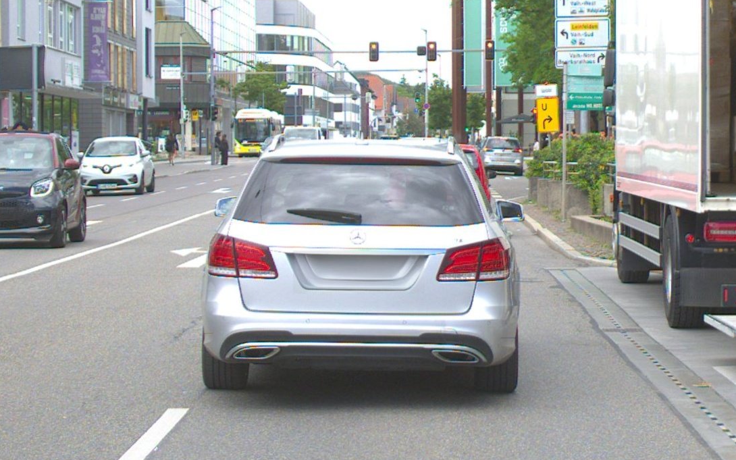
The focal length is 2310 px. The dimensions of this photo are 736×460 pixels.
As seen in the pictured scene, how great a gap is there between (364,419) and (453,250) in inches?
40.7

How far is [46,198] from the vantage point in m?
31.0

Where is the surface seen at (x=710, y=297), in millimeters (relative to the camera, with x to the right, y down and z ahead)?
(2647, 518, 17818)

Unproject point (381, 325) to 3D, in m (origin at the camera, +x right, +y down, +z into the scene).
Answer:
(0.07, 0.50, 12.23)

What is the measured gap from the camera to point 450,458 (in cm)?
1093

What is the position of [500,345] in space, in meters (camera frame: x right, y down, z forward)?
(0.70, 0.61, 12.24)

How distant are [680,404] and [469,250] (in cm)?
195

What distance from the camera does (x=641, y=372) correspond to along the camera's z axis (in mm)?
15125

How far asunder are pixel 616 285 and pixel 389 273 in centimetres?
1185

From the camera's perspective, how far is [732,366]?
14.9m

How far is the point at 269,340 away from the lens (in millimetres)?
12244

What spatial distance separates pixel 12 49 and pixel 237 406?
2405 inches

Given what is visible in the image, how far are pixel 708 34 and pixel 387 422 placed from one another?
5.35 meters

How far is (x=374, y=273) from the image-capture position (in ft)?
40.5

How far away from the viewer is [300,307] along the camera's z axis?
12.3 meters

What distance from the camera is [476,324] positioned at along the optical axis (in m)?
12.3

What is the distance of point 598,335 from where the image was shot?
18.0 m

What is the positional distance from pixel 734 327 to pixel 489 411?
300 centimetres

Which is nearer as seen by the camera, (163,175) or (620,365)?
(620,365)
